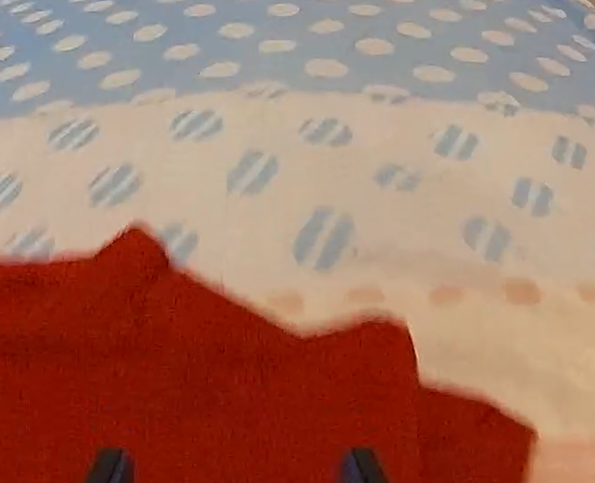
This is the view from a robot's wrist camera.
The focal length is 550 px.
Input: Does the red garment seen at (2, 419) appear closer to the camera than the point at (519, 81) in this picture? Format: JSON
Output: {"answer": true}
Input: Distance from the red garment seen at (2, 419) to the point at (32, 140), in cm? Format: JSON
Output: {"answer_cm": 20.0}
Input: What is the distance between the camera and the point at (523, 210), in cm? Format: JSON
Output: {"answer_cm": 26.3}
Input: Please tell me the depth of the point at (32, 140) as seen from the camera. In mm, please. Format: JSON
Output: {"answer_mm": 314}
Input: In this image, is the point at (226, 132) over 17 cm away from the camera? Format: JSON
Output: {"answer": true}
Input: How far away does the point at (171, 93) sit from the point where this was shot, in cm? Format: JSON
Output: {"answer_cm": 34.9}
